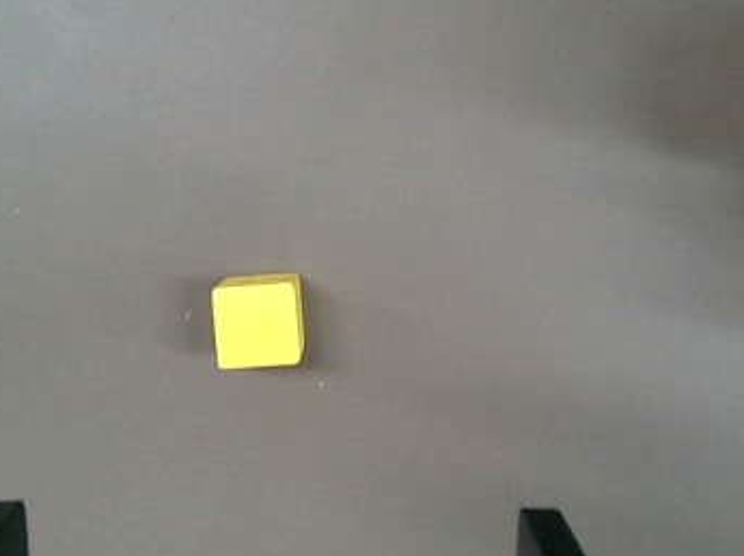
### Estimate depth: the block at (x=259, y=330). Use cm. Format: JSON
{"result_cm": 49.4}

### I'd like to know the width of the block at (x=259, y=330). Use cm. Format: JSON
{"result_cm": 5.4}

